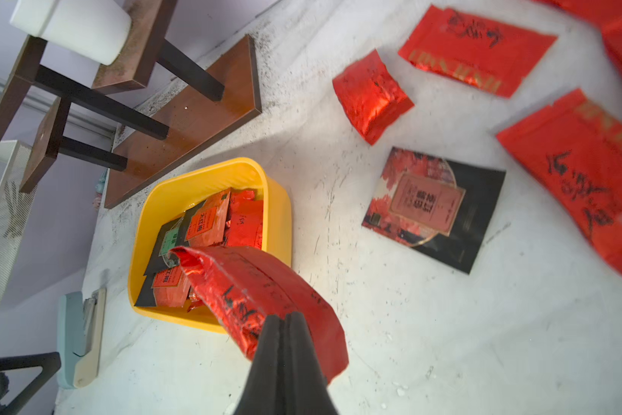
Work out whether the red foil pouch at pixel <579, 152> or the red packet at pixel <486, 52> is the more distant one.

The red packet

I need the width of the red packet at pixel <486, 52>.

0.056 meters

